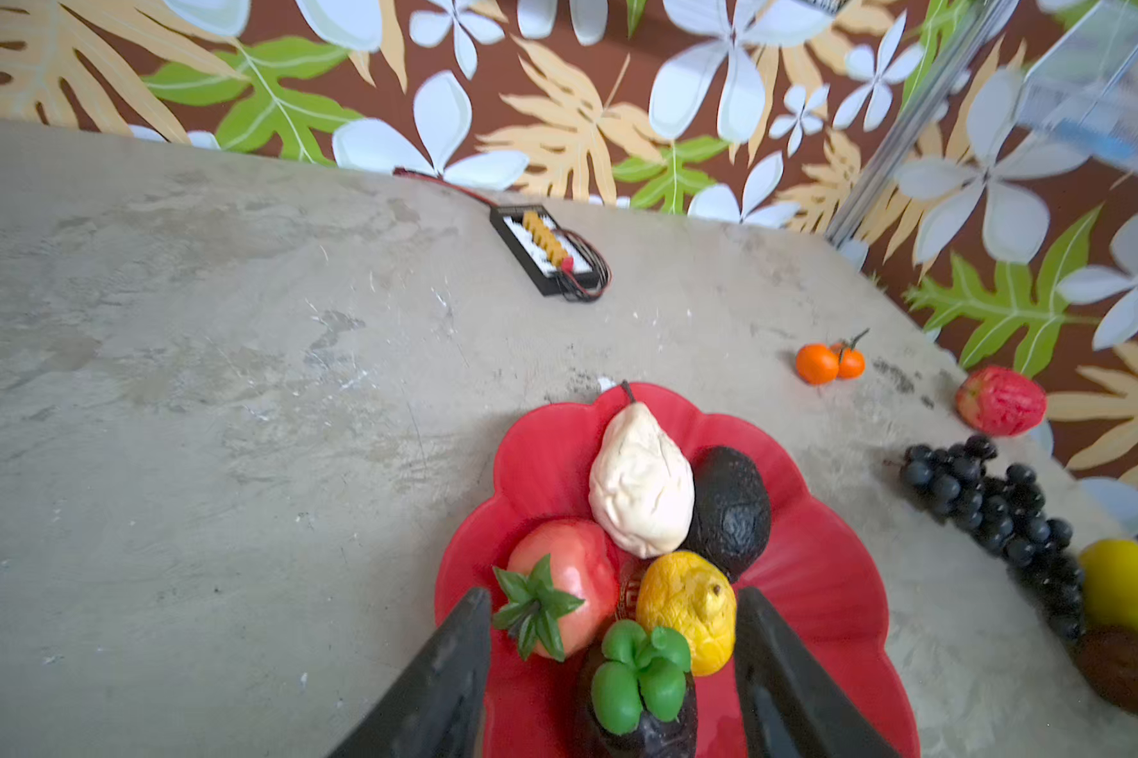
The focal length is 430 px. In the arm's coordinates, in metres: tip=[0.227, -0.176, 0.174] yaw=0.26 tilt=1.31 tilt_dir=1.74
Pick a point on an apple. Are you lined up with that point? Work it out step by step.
Apple: pixel (566, 589)
Going straight down, the gripper lands at: (517, 740)
Error right in the picture ≈ 0.014 m
Error up in the picture ≈ 0.051 m
Picture right, in the arm's axes = (cos(yaw), sin(yaw)) = (cos(0.26), sin(0.26)) = (0.966, 0.257)
Picture up, in the arm's axes = (-sin(yaw), cos(yaw)) = (-0.257, 0.966)
Move = error right * picture right + error up * picture up = 0.014 * (0.966, 0.257) + 0.051 * (-0.257, 0.966) = (0.000, 0.053) m
Target = tip + move = (0.227, -0.176) + (0.000, 0.053) = (0.227, -0.123) m
Distance to move = sqrt(0.000^2 + 0.053^2) = 0.053 m
Lined up (within 0.02 m)? 0.053 >= 0.02, so no
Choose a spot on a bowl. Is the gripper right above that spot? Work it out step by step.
Bowl: pixel (832, 589)
Going straight down, the gripper lands at: (517, 740)
Error right in the picture ≈ 0.188 m
Error up in the picture ≈ 0.076 m
Picture right, in the arm's axes = (cos(yaw), sin(yaw)) = (cos(0.26), sin(0.26)) = (0.966, 0.257)
Picture up, in the arm's axes = (-sin(yaw), cos(yaw)) = (-0.257, 0.966)
Move = error right * picture right + error up * picture up = 0.188 * (0.966, 0.257) + 0.076 * (-0.257, 0.966) = (0.162, 0.122) m
Target = tip + move = (0.227, -0.176) + (0.162, 0.122) = (0.389, -0.054) m
Distance to move = sqrt(0.162^2 + 0.122^2) = 0.203 m
Lined up (within 0.02 m)? 0.203 >= 0.02, so no
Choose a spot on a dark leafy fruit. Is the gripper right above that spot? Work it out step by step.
Dark leafy fruit: pixel (640, 694)
Going straight down, the gripper lands at: (517, 740)
Error right in the picture ≈ 0.047 m
Error up in the picture ≈ 0.011 m
Picture right, in the arm's axes = (cos(yaw), sin(yaw)) = (cos(0.26), sin(0.26)) = (0.966, 0.257)
Picture up, in the arm's axes = (-sin(yaw), cos(yaw)) = (-0.257, 0.966)
Move = error right * picture right + error up * picture up = 0.047 * (0.966, 0.257) + 0.011 * (-0.257, 0.966) = (0.043, 0.023) m
Target = tip + move = (0.227, -0.176) + (0.043, 0.023) = (0.270, -0.153) m
Distance to move = sqrt(0.043^2 + 0.023^2) = 0.049 m
Lined up (within 0.02 m)? 0.049 >= 0.02, so no
